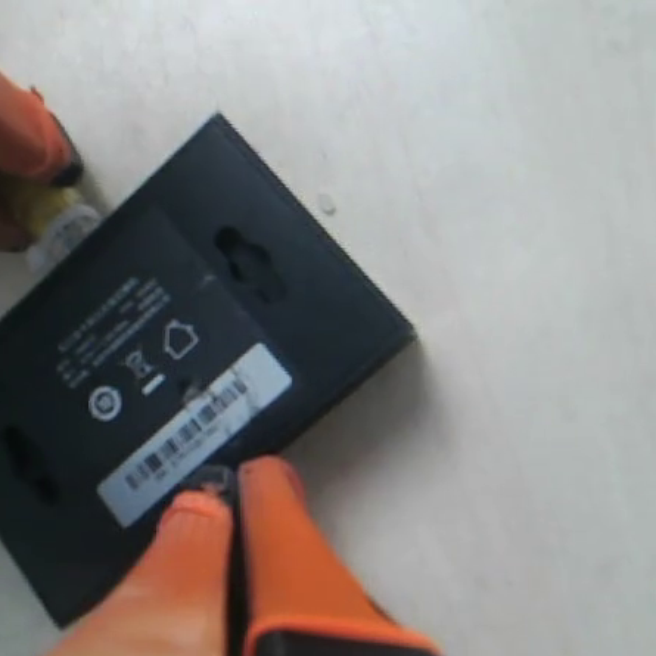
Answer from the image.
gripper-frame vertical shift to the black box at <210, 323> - 1.2 in up
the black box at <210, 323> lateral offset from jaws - 0.2 in to the left
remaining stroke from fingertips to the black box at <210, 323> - 0.4 in
